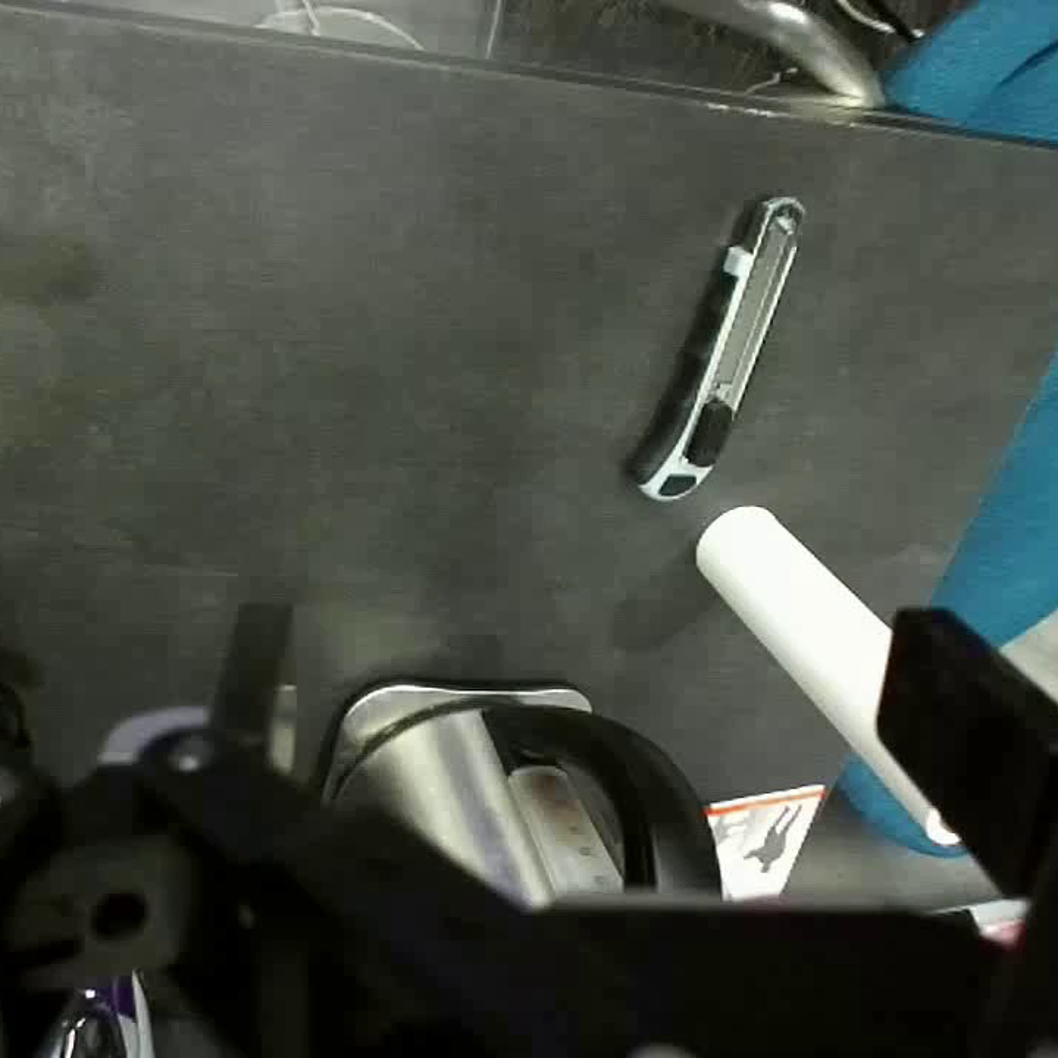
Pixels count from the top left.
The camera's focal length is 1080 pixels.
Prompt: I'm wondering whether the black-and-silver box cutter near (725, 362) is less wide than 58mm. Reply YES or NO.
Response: YES

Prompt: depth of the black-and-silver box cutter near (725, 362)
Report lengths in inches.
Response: 21.4in

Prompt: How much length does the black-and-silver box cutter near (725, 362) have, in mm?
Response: 162mm

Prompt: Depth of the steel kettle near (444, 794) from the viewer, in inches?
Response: 23.0in

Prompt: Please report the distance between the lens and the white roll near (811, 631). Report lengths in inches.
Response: 22.0in

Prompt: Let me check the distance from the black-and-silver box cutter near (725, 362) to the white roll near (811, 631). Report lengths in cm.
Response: 14.7cm

